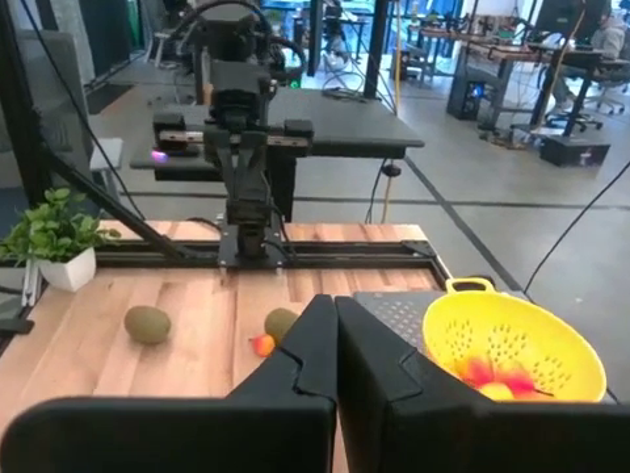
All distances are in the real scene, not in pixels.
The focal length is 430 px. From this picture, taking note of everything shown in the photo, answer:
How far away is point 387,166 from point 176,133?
1.03 metres

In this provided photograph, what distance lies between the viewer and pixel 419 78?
648.5 centimetres

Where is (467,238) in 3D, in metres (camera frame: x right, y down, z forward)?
(0.994, 0.013, 2.819)

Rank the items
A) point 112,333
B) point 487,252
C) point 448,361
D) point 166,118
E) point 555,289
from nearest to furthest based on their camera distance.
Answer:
point 448,361 < point 166,118 < point 112,333 < point 555,289 < point 487,252

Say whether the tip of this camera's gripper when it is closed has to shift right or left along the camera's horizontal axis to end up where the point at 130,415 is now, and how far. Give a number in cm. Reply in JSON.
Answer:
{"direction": "left", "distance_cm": 2.1}

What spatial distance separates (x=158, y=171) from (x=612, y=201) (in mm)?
3715

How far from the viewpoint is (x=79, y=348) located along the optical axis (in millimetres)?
618

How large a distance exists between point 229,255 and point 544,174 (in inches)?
155.00

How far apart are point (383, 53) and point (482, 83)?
4246 mm

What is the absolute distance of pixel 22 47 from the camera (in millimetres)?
610

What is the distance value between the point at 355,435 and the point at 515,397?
14.76 inches

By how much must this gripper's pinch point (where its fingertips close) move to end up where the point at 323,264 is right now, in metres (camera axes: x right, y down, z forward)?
(0.010, 0.038, 0.751)

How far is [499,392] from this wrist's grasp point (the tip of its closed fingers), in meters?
0.33

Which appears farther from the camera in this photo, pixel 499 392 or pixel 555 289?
pixel 555 289

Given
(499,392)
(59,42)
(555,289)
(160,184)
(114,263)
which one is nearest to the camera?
(499,392)

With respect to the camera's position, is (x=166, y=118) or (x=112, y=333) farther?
(x=112, y=333)

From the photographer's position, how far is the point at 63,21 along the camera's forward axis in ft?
15.12

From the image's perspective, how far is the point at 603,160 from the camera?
4.29m

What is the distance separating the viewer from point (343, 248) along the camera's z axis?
91.0cm

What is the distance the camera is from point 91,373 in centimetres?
58.3

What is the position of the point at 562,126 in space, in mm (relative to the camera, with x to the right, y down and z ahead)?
(2727, -1210, 4789)

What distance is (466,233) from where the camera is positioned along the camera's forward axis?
288.7cm

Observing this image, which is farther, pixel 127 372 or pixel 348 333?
pixel 127 372

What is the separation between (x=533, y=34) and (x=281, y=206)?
177.24 inches

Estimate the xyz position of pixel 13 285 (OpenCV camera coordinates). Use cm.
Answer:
(-68.3, 11.2, 93.0)

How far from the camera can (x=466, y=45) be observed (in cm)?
529.8

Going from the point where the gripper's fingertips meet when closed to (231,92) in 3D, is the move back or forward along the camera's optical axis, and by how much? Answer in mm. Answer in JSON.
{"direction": "forward", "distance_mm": 342}
